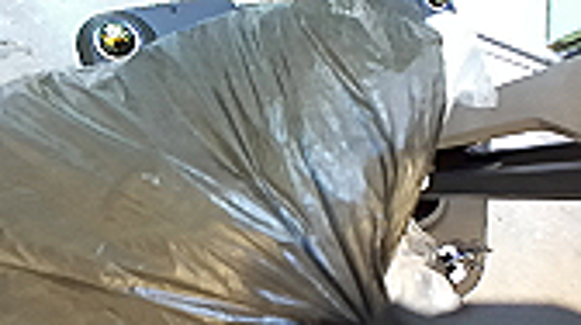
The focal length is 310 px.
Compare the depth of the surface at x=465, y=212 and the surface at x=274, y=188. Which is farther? the surface at x=465, y=212
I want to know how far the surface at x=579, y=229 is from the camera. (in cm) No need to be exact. 100 centimetres
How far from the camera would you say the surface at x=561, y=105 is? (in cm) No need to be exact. 16 centimetres
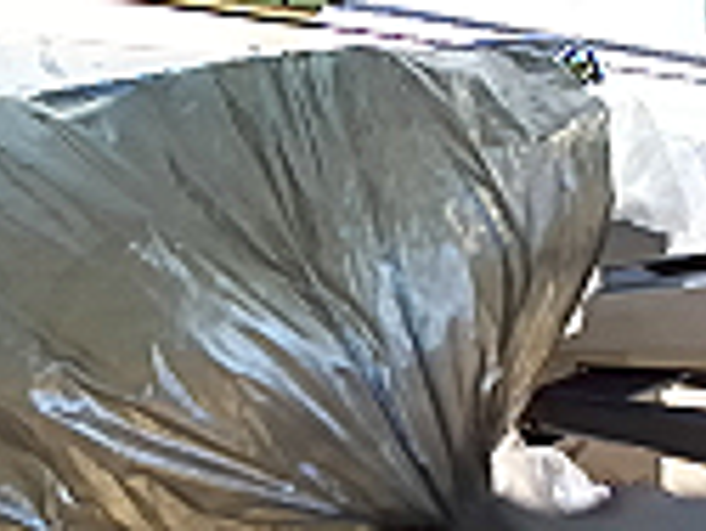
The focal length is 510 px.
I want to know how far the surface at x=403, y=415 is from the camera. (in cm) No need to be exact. 12 centimetres
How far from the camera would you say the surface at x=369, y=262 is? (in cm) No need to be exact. 13 centimetres
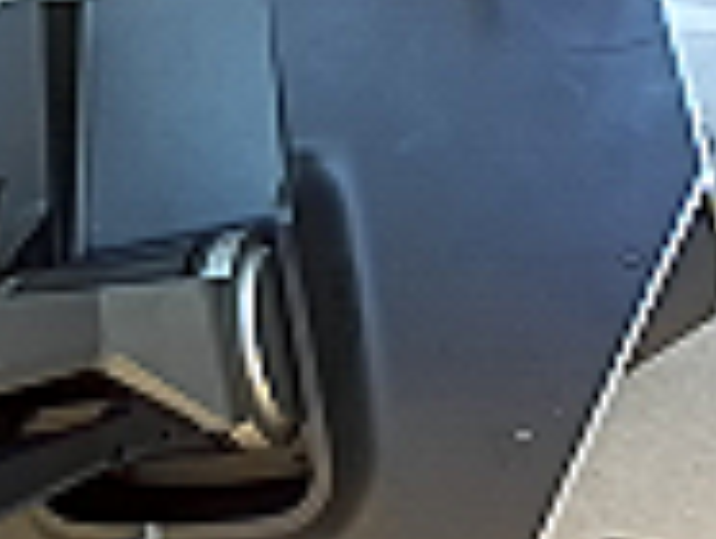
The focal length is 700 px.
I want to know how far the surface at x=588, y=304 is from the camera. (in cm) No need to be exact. 38 centimetres
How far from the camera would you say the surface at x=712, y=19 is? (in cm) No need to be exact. 63 centimetres
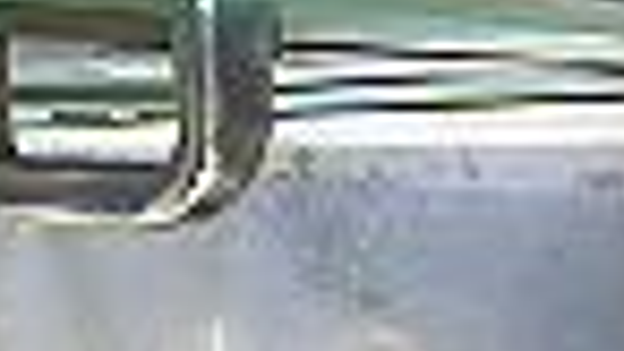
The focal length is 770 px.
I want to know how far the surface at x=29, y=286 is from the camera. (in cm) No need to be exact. 222 centimetres
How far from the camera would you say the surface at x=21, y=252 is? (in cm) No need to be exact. 225 centimetres
